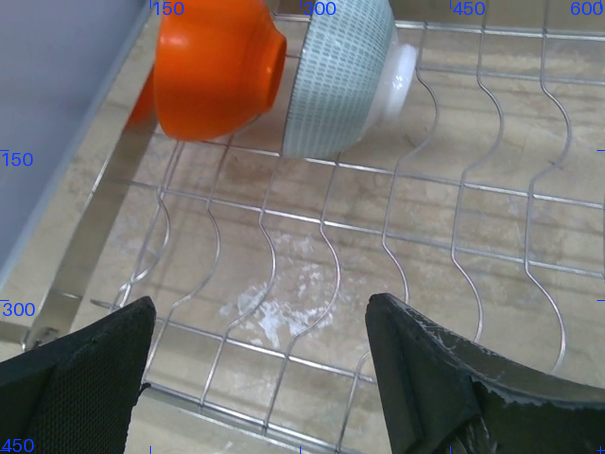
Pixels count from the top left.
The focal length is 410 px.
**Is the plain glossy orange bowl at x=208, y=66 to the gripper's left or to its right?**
Left

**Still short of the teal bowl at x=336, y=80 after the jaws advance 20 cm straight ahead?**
No

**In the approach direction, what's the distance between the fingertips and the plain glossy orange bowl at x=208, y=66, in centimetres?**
12.7 cm

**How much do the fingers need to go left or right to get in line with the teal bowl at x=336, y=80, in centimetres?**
Right by 3.1 cm

